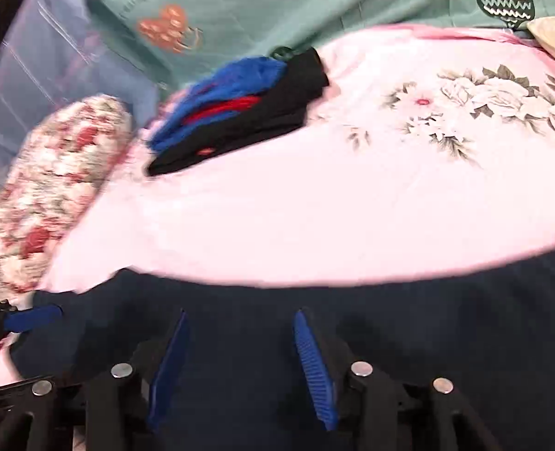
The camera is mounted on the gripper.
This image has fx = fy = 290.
Query: I want to know how far the spot at pixel column 401, row 82 is from the camera. In cm, please.
Result: roughly 33.6 cm
Query: Kindly provide the distance between the spot at pixel column 241, row 418 and the spot at pixel column 322, row 23. In cm, please.
Result: roughly 61.4 cm
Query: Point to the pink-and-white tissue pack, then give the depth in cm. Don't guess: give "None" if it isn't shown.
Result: None
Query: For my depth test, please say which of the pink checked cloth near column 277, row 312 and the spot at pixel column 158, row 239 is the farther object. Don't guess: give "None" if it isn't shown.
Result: None
Query: Is there a pink floral sheet in this image? Reply YES or NO.
Result: YES
